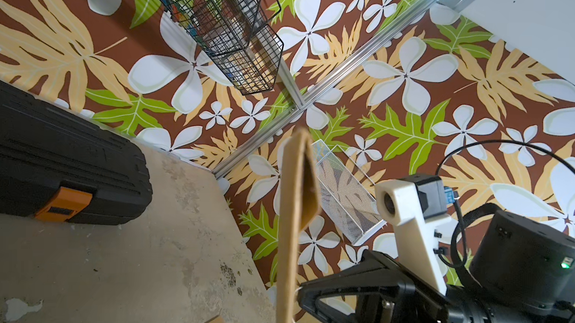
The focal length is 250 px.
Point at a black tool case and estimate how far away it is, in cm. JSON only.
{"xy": [8, 148], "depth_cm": 25.6}
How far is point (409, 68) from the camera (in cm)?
77.8
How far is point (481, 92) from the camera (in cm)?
68.1
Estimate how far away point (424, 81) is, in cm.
74.7
